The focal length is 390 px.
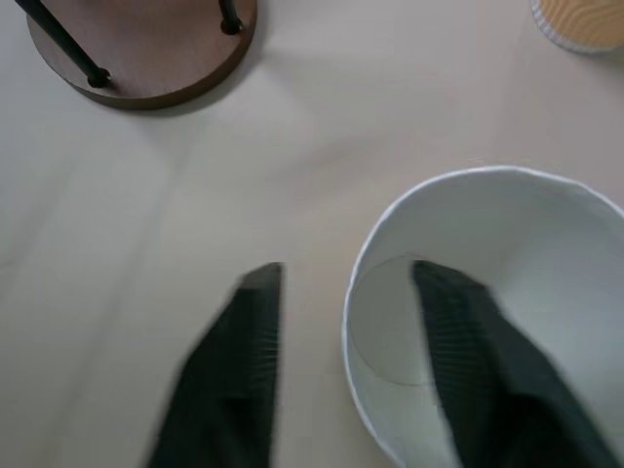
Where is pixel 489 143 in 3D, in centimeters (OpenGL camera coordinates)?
(8.5, 4.4, -18.3)

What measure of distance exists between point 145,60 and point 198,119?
3.6 centimetres

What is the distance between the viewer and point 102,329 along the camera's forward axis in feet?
0.519

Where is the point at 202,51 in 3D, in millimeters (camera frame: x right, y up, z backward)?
(-50, 86, -179)

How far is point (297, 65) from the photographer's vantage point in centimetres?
18.7

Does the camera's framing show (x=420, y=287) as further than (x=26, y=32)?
No

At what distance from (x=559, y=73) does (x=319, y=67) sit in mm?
121

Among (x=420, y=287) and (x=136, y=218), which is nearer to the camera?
(x=420, y=287)

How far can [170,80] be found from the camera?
0.175 m

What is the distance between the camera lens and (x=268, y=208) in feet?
0.559

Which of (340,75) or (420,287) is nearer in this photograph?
(420,287)

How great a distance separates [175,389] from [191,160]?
13.1 cm

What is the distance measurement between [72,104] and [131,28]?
0.148ft

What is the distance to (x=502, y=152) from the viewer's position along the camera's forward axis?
18.2 centimetres

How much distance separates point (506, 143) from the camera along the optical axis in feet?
0.603

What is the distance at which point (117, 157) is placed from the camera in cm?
17.4

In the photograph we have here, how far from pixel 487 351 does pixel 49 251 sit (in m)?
0.173

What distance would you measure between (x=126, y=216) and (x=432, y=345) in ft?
0.457

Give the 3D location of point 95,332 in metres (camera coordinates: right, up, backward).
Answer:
(-0.088, -0.040, -0.158)

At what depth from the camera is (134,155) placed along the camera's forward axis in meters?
0.175

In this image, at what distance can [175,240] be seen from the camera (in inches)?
6.55
